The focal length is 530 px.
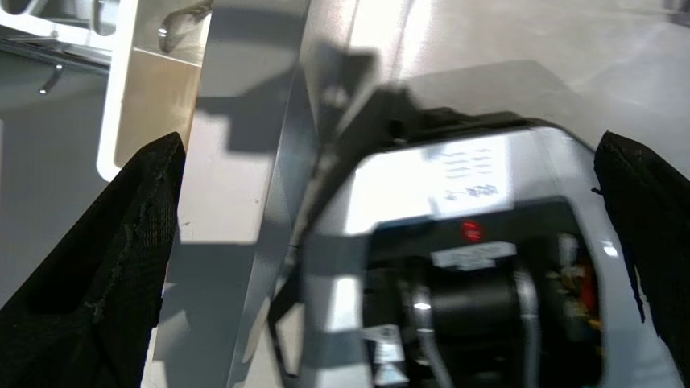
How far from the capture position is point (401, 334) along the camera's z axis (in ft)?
2.39

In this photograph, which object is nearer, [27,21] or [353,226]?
[27,21]

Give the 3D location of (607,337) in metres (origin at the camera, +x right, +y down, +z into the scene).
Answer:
(0.344, 0.188, 0.680)

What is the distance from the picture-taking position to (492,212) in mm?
674

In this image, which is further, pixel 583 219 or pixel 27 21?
pixel 583 219

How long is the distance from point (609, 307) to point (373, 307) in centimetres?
31.0

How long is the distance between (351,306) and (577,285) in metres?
0.30

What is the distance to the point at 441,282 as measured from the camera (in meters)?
0.70

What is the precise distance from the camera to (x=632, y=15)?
0.81 meters

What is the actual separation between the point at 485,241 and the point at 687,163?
48.9cm

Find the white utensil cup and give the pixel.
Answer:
(154, 92)

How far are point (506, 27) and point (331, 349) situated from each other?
57.0cm

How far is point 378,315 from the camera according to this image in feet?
2.39

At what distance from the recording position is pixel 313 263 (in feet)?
2.36

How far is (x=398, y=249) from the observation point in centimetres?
69.8

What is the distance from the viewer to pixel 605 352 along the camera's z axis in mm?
688

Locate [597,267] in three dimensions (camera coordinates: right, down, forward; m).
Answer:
(0.325, 0.095, 0.668)
